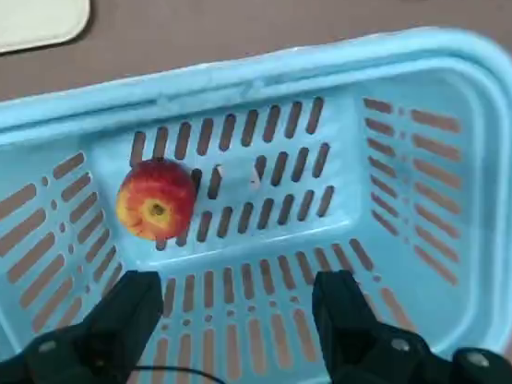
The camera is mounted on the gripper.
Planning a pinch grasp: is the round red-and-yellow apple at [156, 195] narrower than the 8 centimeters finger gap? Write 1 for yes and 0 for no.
1
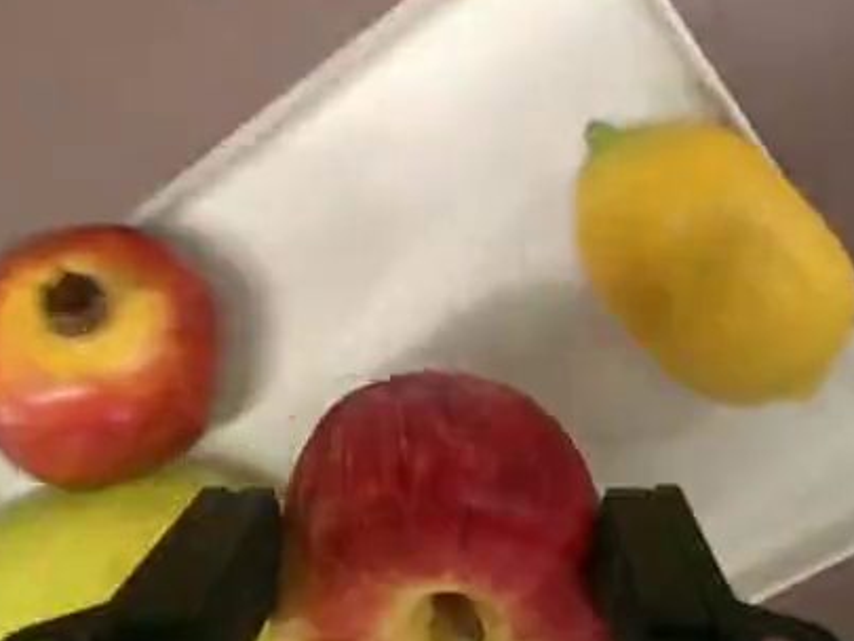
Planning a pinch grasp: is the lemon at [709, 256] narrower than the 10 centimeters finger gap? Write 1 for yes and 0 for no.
1
